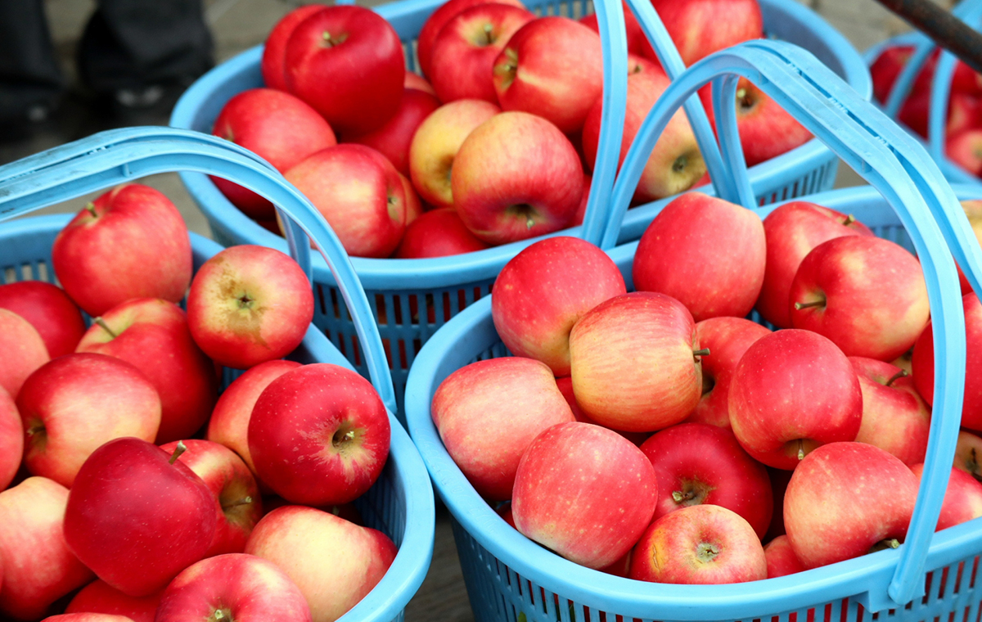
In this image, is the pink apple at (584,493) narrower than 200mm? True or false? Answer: True.
